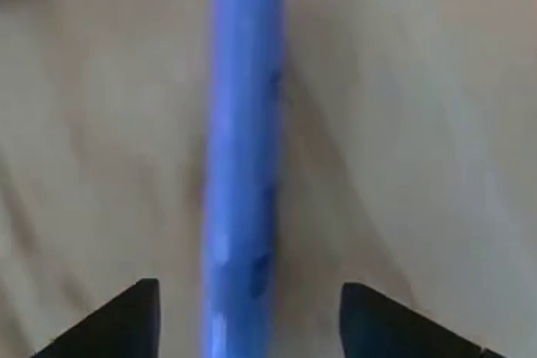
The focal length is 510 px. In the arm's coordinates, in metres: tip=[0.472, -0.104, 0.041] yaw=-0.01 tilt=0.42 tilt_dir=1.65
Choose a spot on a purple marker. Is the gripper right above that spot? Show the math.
Purple marker: at (239, 214)
Spot straight below the gripper: (259, 306)
Error right in the picture ≈ -0.005 m
Error up in the picture ≈ 0.021 m
Picture right, in the arm's axes = (cos(yaw), sin(yaw)) = (cos(-0.01), sin(-0.01)) = (1.000, -0.010)
Picture up, in the arm's axes = (-sin(yaw), cos(yaw)) = (0.010, 1.000)
Move = error right * picture right + error up * picture up = -0.005 * (1.000, -0.010) + 0.021 * (0.010, 1.000) = (-0.005, 0.021) m
Target = tip + move = (0.472, -0.104) + (-0.005, 0.021) = (0.467, -0.083) m
Distance to move = sqrt((-0.005)^2 + 0.021^2) = 0.022 m
Lined up (within 0.02 m)? 0.022 >= 0.02, so no
